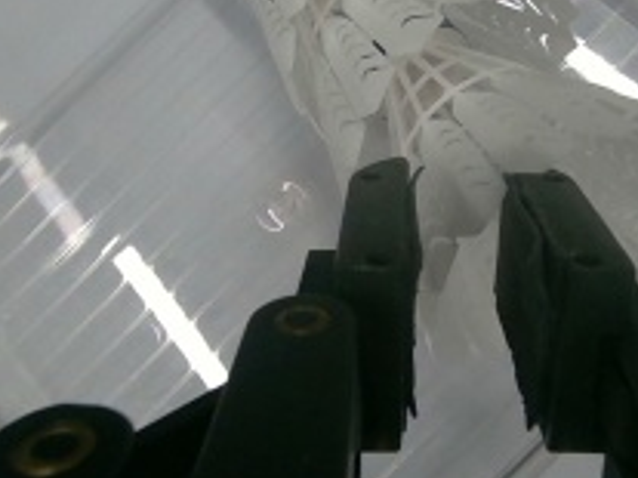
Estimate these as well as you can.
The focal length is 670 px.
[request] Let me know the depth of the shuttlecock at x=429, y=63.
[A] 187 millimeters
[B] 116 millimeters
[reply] B
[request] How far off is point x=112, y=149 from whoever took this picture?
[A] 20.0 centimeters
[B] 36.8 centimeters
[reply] A
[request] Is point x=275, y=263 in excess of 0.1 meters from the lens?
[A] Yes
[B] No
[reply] A
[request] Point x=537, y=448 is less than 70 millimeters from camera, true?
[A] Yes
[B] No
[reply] B
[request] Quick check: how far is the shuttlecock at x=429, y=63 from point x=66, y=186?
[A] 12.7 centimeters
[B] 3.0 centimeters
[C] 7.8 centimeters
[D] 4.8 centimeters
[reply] A
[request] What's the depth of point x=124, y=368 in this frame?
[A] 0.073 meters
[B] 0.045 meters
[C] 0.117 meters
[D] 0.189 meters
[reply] D
